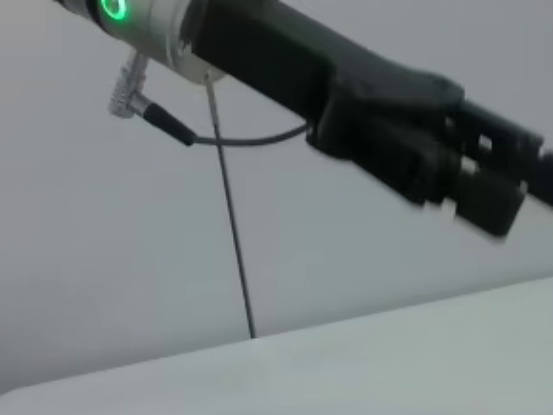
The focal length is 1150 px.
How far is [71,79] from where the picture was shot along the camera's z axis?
2.752 feet

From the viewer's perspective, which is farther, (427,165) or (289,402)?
(289,402)

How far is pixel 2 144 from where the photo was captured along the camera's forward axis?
83.9 centimetres

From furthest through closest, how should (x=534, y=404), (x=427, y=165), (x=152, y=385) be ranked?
1. (x=152, y=385)
2. (x=534, y=404)
3. (x=427, y=165)

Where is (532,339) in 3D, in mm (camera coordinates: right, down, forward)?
(176, 91, 782)

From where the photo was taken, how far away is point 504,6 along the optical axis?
0.888 m

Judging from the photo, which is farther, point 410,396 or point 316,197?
point 316,197

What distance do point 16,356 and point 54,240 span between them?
90 mm

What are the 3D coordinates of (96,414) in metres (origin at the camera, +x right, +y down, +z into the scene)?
(-0.117, 0.135, 0.769)

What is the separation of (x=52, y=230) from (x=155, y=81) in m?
0.131

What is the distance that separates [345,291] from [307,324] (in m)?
0.039

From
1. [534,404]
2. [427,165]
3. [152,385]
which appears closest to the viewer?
[427,165]

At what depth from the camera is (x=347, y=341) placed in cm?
84.0

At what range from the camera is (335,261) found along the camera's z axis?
0.901 metres

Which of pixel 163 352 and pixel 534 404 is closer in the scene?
pixel 534 404

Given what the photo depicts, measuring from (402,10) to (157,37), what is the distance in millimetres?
447

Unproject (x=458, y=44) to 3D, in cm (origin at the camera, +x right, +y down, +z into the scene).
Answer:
(14.0, -12.6, 88.7)

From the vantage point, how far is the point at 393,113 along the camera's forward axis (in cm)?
42.5

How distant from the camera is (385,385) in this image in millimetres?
736

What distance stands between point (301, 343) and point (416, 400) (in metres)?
0.168

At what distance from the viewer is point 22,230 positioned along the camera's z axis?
0.851 metres

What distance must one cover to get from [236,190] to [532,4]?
0.271 m

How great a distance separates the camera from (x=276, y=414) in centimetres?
71.8
